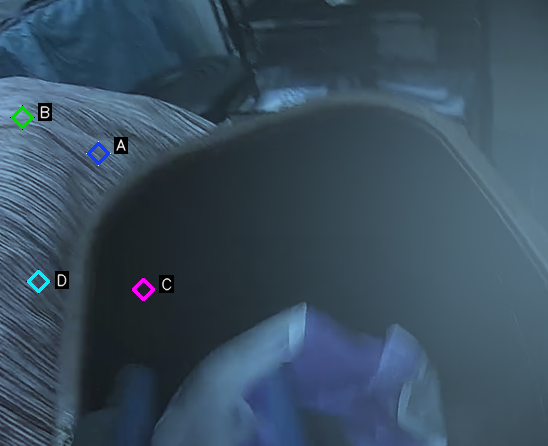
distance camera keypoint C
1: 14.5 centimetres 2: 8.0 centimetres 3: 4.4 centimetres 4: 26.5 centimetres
4
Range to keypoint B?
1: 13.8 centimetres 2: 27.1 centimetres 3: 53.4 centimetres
2
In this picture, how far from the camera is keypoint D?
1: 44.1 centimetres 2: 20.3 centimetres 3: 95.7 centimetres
2
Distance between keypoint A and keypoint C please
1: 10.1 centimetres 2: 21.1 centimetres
1
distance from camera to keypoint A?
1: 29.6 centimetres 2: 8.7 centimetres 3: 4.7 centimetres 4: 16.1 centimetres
1
